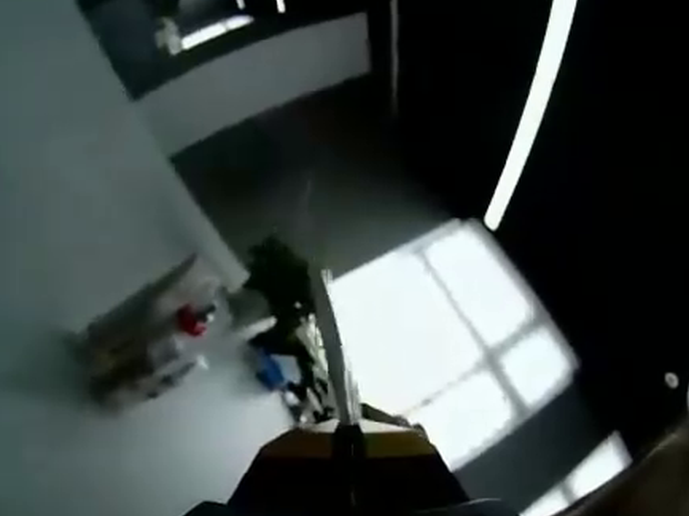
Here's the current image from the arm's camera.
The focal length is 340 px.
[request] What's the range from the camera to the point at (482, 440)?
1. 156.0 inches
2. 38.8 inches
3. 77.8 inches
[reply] 3
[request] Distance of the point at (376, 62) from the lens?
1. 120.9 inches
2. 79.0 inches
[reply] 1
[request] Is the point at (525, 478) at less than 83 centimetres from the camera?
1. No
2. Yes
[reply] 1
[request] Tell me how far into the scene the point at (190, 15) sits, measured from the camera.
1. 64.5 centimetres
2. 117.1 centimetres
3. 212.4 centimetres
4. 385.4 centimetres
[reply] 4
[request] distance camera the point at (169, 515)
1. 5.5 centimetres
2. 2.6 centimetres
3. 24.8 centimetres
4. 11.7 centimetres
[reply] 3
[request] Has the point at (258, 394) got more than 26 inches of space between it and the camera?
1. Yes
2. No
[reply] 1
